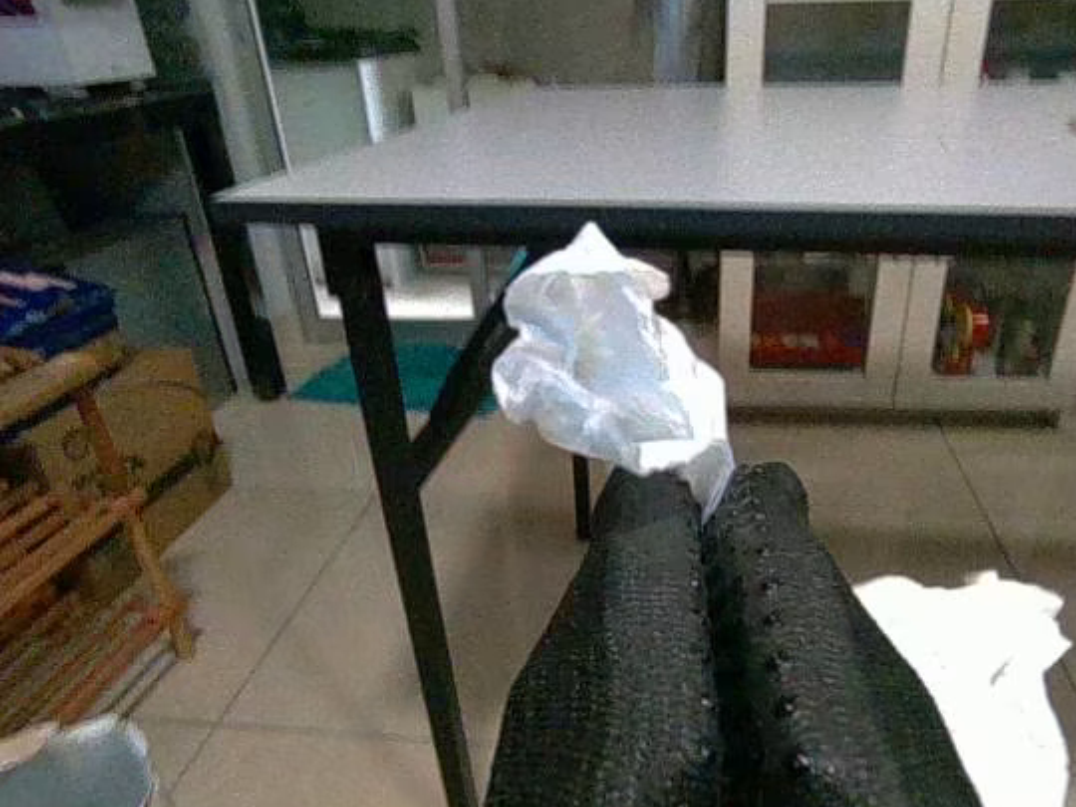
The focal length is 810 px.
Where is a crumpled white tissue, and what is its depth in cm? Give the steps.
Position in the image: (598, 371)
Edges: (505, 302), (727, 406)
Apparent size = √((727 − 505)² + (406 − 302)²) = 245 px
Physical size ≈ 3.0 cm
Distance from the camera = focal length × physical size ÷ apparent size = 810 × 3.0 ÷ 245 = 9.9 cm
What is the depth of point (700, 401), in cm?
9.2
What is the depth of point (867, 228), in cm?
47.3
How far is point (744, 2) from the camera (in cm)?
128.8
